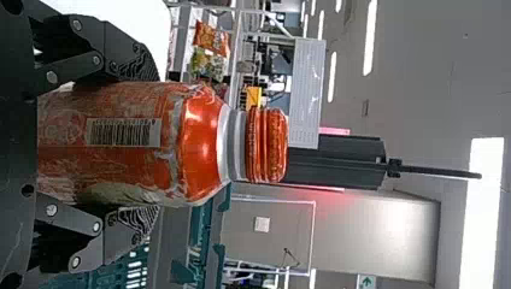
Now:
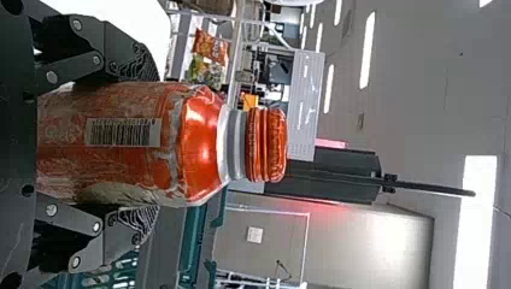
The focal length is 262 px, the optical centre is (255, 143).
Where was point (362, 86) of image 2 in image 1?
[365, 72]
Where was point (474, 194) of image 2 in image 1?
[480, 176]
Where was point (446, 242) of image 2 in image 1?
[453, 225]
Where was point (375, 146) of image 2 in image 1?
[379, 131]
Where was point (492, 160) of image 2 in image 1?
[499, 142]
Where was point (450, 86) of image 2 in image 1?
[455, 68]
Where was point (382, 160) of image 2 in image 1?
[386, 146]
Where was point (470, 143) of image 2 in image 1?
[476, 126]
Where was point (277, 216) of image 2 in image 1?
[284, 205]
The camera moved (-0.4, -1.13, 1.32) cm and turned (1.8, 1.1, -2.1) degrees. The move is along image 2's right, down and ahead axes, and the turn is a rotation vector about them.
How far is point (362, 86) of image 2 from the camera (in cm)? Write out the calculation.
Match in image 1: (365, 72)
Lens distortion: small
With the camera's turn undone = (365, 72) rotated by (-1.8, -1.1, 2.1) degrees = (361, 85)
Disparity in x = 361 - 362 = -1 px, too small to triangulate
Estimated depth ≈ 437.0 cm
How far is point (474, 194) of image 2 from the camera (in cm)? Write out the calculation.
Match in image 1: (480, 176)
Lens distortion: small
With the camera's turn undone = (480, 176) rotated by (-1.8, -1.1, 2.1) degrees = (471, 192)
Disparity in x = 471 - 474 = -3 px, too small to triangulate
Estimated depth ≈ 152.7 cm
